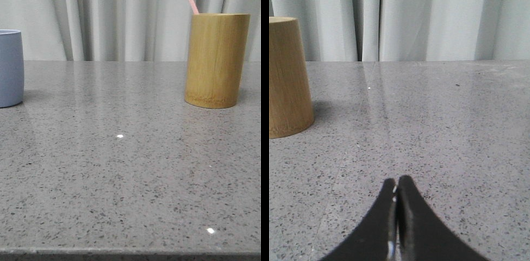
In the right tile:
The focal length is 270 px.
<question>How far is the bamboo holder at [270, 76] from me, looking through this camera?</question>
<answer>28.3 cm</answer>
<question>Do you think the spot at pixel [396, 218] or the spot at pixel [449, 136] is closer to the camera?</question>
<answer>The spot at pixel [396, 218]</answer>
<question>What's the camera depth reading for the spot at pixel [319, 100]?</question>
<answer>42.8 cm</answer>
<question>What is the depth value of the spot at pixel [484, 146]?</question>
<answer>30.2 cm</answer>
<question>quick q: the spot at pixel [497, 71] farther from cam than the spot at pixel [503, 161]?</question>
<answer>Yes</answer>
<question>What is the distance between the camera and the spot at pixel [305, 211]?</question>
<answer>21.5 cm</answer>
